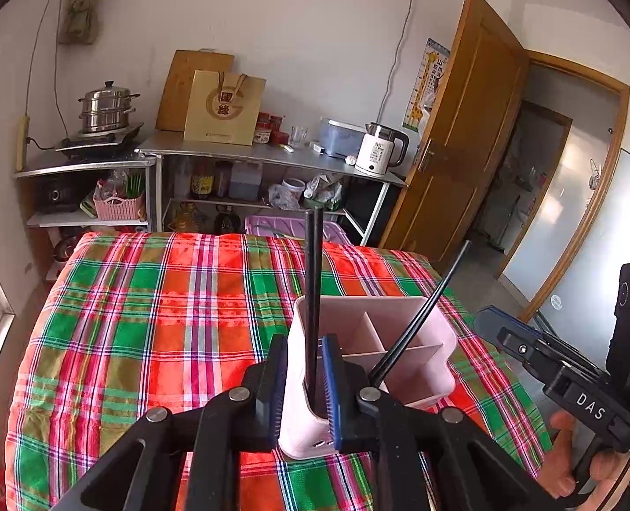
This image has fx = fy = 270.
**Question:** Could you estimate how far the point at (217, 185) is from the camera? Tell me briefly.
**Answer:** From the lens, the point at (217, 185) is about 1324 millimetres away.

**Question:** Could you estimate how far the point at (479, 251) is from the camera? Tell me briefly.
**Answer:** From the lens, the point at (479, 251) is about 2970 millimetres away.

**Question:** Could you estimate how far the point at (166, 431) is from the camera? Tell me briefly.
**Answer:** From the lens, the point at (166, 431) is about 57 millimetres away.

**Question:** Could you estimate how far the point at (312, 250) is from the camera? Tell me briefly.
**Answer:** From the lens, the point at (312, 250) is about 127 millimetres away.

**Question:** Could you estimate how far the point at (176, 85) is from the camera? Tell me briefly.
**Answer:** From the lens, the point at (176, 85) is about 1009 millimetres away.

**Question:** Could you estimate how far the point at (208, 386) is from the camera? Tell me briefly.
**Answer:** From the lens, the point at (208, 386) is about 253 millimetres away.

